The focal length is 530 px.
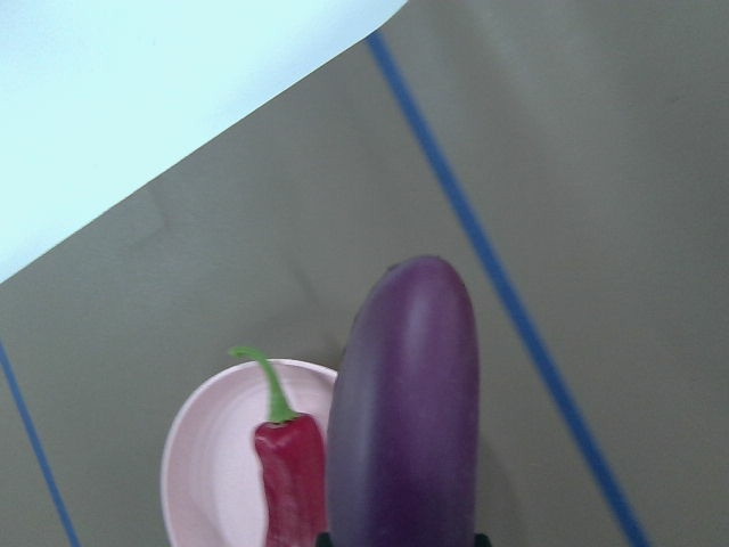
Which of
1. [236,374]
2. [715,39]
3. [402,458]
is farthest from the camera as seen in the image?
[236,374]

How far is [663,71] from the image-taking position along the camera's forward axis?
0.265 meters

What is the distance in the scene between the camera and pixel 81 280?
0.412m

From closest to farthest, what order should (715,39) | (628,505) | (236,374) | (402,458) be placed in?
(402,458) < (715,39) < (628,505) < (236,374)

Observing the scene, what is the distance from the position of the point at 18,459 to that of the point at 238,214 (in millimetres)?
308

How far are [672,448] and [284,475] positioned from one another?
222 mm

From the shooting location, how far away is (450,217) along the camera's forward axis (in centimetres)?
30.7

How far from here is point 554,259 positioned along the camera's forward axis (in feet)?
0.946

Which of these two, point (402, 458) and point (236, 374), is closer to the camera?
point (402, 458)

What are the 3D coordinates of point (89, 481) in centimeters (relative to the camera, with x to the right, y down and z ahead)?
(-22.1, 16.6, 42.4)

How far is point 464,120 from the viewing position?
0.986ft

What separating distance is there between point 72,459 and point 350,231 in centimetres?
30.7

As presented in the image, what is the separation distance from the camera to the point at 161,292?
384 millimetres

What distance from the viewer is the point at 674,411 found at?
272 millimetres

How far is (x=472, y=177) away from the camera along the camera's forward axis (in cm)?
30.1

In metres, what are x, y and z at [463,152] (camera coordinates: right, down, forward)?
(0.056, -0.071, 0.302)

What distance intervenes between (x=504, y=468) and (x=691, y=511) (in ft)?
0.313

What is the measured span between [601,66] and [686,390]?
0.566ft

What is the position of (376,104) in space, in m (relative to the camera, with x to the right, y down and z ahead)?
(0.007, -0.103, 0.317)

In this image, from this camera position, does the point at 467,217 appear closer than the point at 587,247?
No

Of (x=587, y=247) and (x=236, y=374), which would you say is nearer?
(x=587, y=247)

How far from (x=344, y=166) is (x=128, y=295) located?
196 millimetres

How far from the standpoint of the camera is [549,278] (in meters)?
0.290
